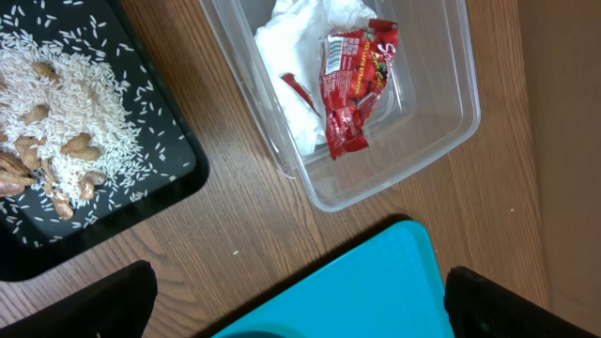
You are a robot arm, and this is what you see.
Input: Determine whether the small red snack wrapper at x=360, y=51 is wider than 13 centimetres. Return a boolean.
Output: False
Input: How long is the small red snack wrapper at x=360, y=51 from one end to the other? Round it.
Output: Approximately 11 centimetres
Input: Let me check the distance from the black tray at x=57, y=239 to the small red snack wrapper at x=360, y=51. Round it.
Output: Approximately 32 centimetres
Input: Looking at this photo, what's the depth of the small red snack wrapper at x=360, y=51? Round it.
Output: Approximately 27 centimetres
